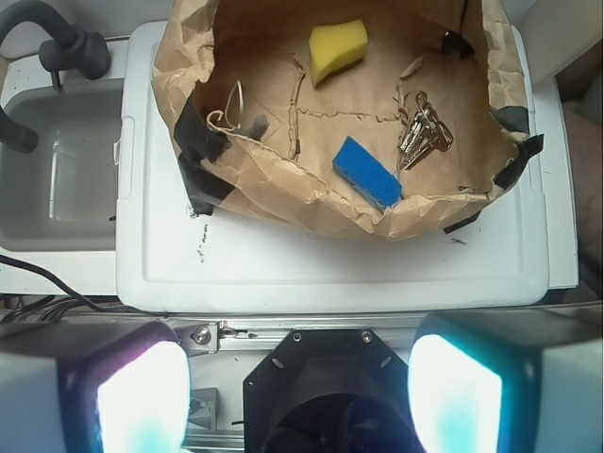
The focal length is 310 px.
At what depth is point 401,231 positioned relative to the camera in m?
0.17

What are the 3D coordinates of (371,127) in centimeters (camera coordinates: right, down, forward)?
(8.0, -9.8, 29.2)

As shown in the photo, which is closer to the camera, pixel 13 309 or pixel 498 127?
pixel 498 127

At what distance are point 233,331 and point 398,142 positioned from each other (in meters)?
0.23

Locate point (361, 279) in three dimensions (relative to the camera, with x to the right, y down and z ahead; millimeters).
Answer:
(67, 44, 278)

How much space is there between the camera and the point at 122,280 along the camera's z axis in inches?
11.17

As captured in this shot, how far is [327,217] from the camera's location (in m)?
0.17

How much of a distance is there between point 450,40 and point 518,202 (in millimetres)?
164

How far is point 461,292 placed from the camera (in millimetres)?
274

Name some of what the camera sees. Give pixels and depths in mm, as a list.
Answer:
- grey sink (66, 170): 374 mm
- white tabletop (329, 264): 280 mm

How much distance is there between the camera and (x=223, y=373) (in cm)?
27.9

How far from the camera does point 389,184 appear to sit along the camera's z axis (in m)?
0.27

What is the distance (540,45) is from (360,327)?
311mm

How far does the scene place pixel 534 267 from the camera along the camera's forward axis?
0.904 feet

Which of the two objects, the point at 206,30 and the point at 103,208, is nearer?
the point at 206,30

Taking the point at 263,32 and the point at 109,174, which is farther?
the point at 109,174

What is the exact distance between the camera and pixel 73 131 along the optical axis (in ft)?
1.23

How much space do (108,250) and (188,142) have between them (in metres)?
0.20
